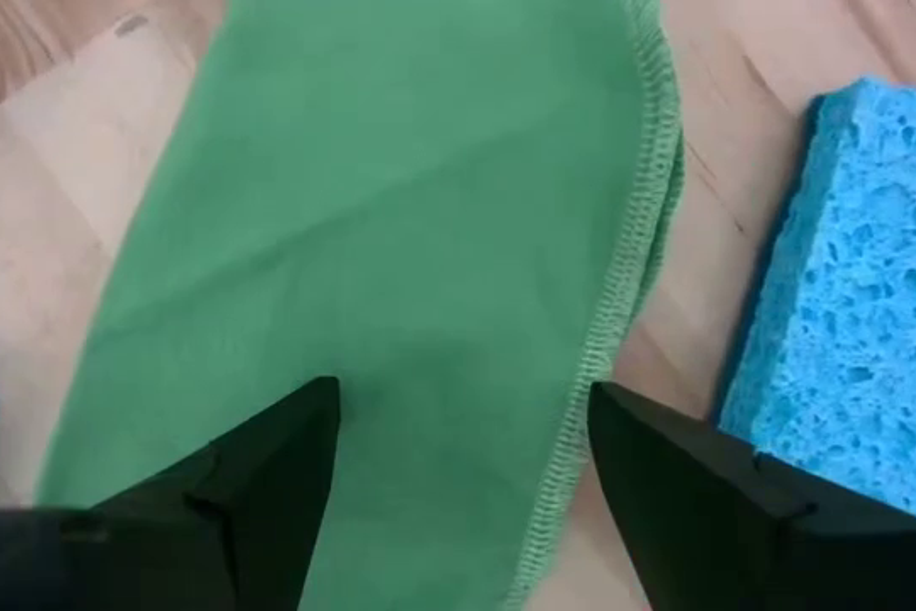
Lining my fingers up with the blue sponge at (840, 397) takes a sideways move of 7 cm right.
